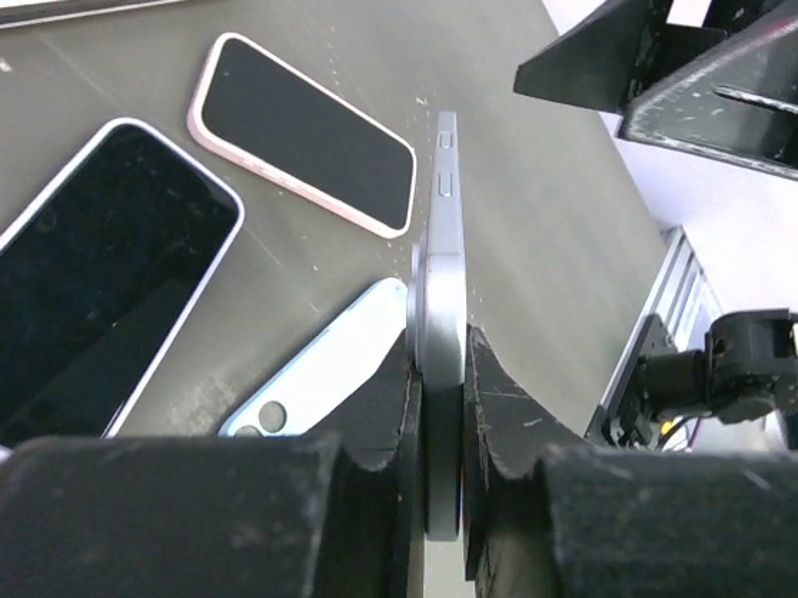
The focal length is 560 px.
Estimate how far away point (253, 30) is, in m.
0.34
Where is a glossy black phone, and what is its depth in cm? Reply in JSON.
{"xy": [87, 285], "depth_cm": 23.0}
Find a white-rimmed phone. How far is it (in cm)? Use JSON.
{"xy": [259, 113], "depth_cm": 31.7}
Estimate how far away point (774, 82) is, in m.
0.20
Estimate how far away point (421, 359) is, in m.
0.10
